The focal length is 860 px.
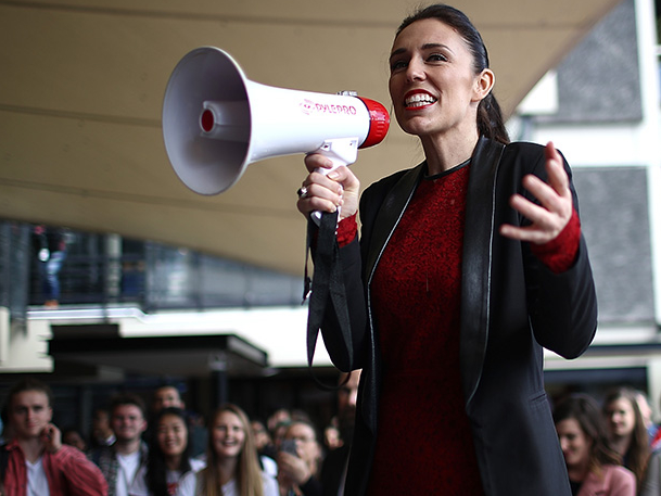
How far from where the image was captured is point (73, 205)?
18.9 ft

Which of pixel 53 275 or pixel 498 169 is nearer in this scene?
pixel 498 169

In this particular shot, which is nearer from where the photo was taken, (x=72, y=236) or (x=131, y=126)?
(x=131, y=126)

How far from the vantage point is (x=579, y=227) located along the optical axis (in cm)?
118

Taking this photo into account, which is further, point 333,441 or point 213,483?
point 333,441

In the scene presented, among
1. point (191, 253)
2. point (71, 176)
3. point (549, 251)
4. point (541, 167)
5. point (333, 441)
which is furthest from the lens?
point (191, 253)

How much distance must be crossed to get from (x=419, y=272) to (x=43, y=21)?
2376 millimetres

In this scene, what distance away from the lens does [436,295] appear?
136 cm

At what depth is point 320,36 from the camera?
134 inches

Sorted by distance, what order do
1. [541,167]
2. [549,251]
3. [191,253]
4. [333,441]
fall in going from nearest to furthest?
[549,251]
[541,167]
[333,441]
[191,253]

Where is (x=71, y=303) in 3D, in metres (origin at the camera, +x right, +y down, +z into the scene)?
(-3.85, 0.83, 13.11)

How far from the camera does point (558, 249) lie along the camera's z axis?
1.16 meters

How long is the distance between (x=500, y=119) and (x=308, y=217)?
0.46m

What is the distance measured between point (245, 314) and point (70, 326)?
15.5ft

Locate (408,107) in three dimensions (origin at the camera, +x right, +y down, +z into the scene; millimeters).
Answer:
(136, -241, 1484)

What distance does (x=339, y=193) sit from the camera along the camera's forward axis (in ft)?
4.64

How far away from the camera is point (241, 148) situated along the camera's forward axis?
5.03ft

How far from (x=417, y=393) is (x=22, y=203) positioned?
4.86 m

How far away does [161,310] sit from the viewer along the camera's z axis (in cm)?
1447

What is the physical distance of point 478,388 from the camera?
127 centimetres

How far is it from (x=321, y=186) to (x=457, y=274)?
0.26 m

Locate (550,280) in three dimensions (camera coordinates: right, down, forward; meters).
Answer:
(0.32, 0.05, 1.21)

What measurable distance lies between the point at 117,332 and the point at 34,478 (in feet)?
21.6
